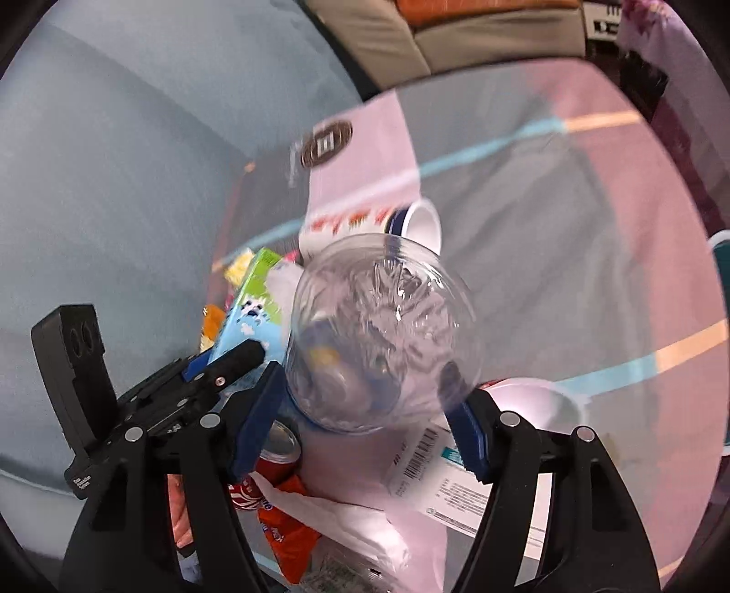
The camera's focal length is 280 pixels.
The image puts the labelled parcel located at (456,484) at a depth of 13.1 cm.
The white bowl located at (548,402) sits 13.6 cm from the camera.
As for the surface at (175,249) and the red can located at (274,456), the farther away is the surface at (175,249).
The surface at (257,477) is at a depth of 16.6 cm.
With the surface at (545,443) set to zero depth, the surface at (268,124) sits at 40.9 cm.
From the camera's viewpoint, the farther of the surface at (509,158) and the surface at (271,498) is the surface at (509,158).
